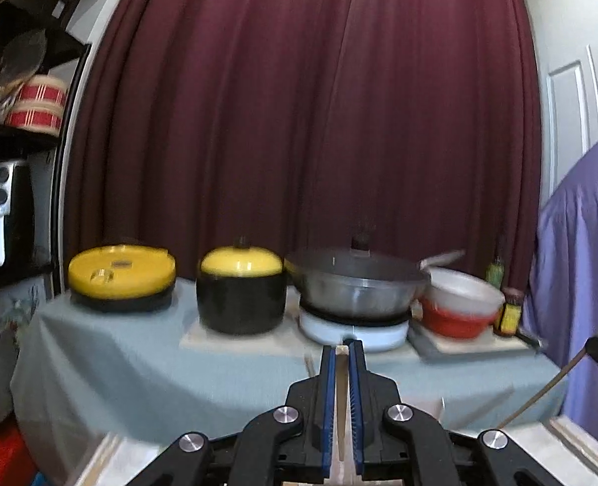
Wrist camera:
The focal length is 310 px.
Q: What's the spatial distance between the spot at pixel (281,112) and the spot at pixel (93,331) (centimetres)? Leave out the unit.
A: 83.4
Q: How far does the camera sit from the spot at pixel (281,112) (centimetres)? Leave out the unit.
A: 95.7
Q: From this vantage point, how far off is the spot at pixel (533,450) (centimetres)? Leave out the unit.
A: 35.3
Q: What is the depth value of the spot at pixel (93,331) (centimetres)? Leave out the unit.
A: 51.0
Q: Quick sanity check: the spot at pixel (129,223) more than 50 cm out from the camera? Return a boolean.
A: true
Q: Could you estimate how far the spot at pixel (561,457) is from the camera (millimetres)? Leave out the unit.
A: 302
